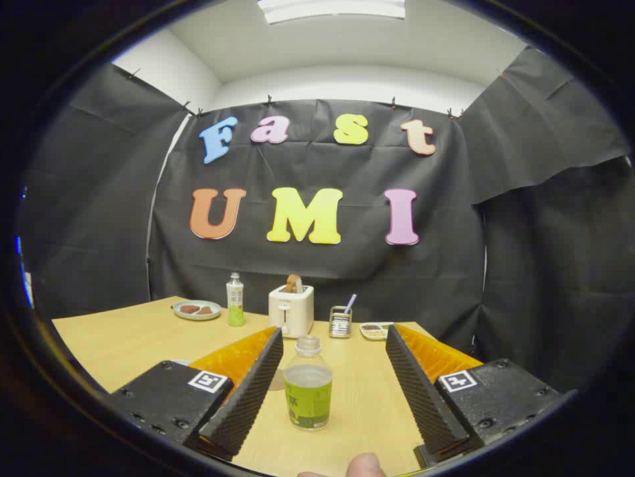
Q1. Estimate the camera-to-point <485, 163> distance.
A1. approx. 28.3 inches

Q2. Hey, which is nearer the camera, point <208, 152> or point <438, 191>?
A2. point <438, 191>

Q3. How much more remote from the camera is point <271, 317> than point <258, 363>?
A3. approx. 20.9 inches

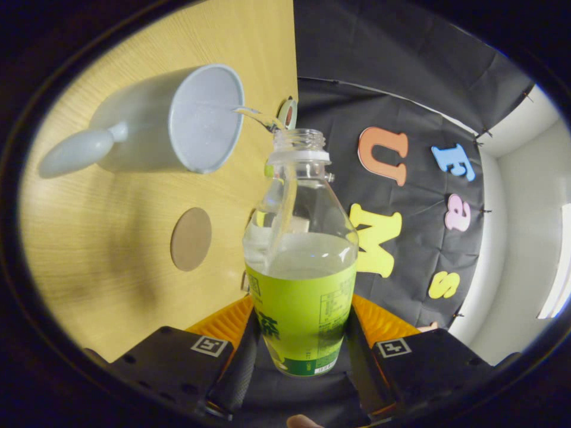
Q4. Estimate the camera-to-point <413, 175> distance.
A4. approx. 32.2 inches

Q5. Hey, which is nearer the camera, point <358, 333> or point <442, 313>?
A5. point <358, 333>

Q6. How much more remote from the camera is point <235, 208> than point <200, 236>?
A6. approx. 5.9 inches

